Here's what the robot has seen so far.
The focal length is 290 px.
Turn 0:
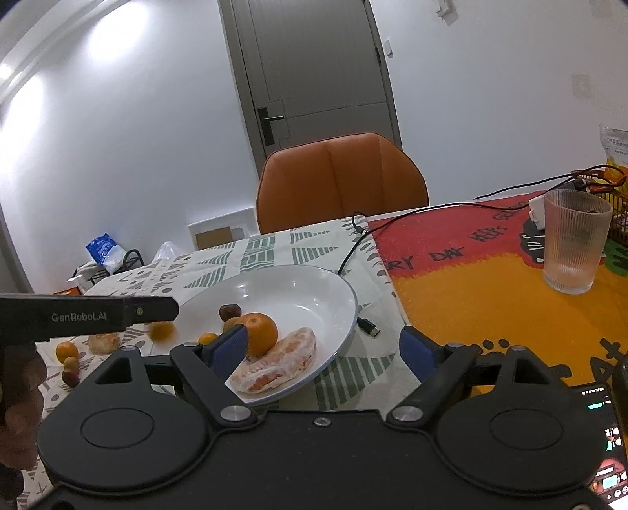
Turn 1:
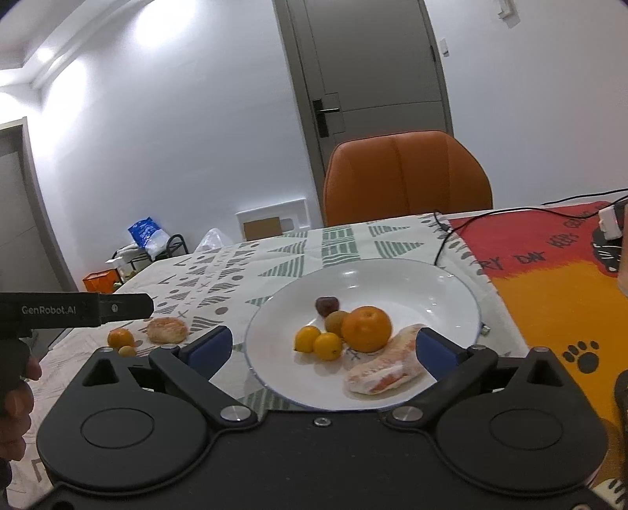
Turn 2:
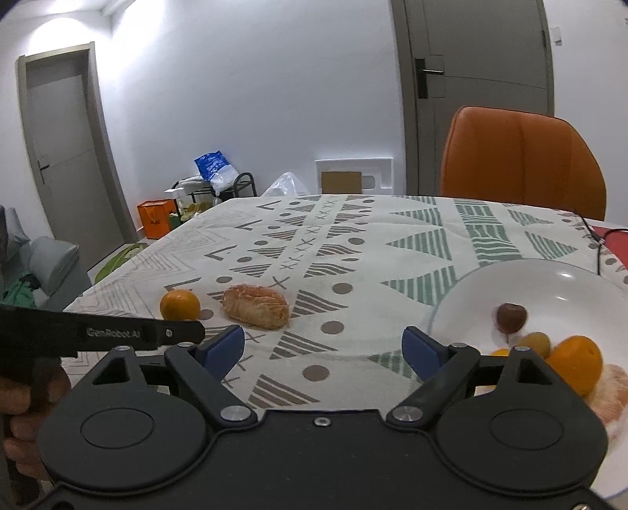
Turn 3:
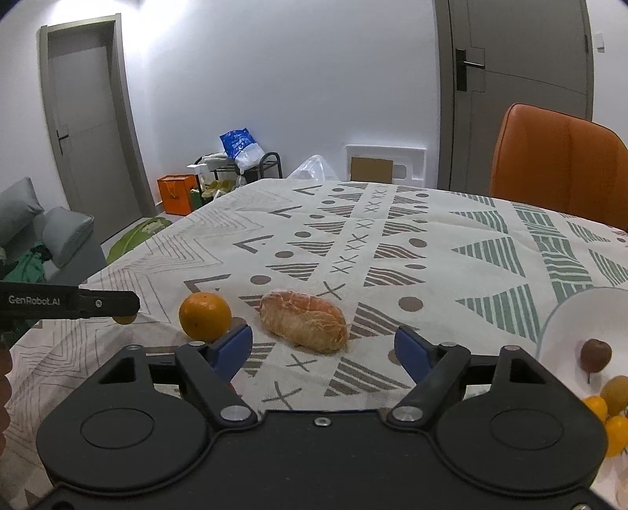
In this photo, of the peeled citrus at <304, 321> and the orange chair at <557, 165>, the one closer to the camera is the peeled citrus.
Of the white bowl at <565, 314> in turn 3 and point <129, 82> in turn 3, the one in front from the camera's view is the white bowl at <565, 314> in turn 3.
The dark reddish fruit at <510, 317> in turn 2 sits 7.1 inches from the camera.
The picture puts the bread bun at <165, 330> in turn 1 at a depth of 12.8 inches.
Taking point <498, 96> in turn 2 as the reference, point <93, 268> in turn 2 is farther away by 34.4 inches.
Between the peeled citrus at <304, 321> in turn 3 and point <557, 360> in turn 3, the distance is 6.6 inches.
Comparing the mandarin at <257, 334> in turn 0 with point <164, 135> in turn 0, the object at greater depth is point <164, 135> in turn 0.
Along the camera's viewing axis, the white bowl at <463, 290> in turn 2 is 7.7 inches out.
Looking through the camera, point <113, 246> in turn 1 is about 78.7 inches away.
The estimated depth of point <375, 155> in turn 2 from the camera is 62.0 inches.
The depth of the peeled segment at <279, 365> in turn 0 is 8.6 inches.
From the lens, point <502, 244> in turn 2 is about 11.6 inches away.
